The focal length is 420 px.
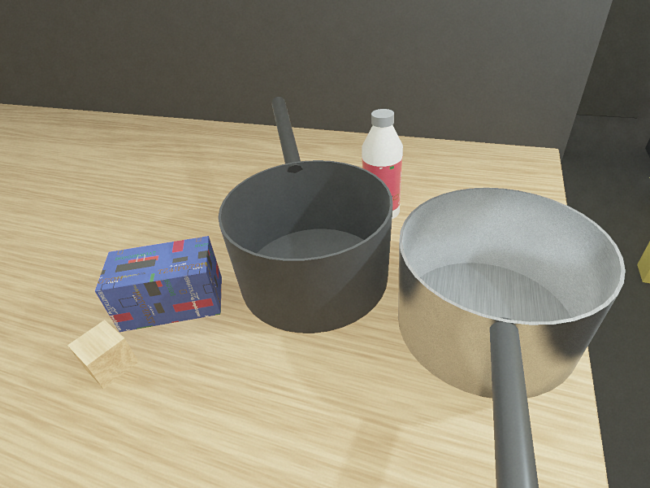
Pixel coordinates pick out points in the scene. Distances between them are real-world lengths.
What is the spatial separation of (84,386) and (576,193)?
1.940 m

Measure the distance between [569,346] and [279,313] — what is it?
0.281m

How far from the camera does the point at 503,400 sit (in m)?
0.271

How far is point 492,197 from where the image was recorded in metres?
0.485

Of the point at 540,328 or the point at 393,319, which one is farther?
the point at 393,319

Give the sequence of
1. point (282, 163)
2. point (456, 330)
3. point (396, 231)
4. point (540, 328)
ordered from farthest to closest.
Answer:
point (282, 163)
point (396, 231)
point (456, 330)
point (540, 328)

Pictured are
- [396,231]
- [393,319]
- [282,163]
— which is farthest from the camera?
[282,163]

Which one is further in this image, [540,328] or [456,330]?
[456,330]

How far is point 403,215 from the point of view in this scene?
64.6cm

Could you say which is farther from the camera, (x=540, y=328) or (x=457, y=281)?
(x=457, y=281)

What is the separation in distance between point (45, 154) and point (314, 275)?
795mm

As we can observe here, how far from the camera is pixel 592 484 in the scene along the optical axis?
34.4cm

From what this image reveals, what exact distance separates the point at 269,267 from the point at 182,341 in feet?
0.513

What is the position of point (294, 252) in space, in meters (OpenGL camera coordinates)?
(-0.043, -0.012, -0.590)

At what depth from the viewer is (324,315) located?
0.465 m

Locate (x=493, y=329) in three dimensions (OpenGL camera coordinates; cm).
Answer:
(13.4, -6.8, -33.5)

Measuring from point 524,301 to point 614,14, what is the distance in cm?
229.5

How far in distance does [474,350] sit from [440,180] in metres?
0.402

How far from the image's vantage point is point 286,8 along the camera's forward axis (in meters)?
0.770

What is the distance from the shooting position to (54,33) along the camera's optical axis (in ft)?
3.203

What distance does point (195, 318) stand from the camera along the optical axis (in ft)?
1.681

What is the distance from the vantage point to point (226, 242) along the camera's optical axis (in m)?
0.457

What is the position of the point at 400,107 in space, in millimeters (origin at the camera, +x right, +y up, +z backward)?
(147, 263, -815)
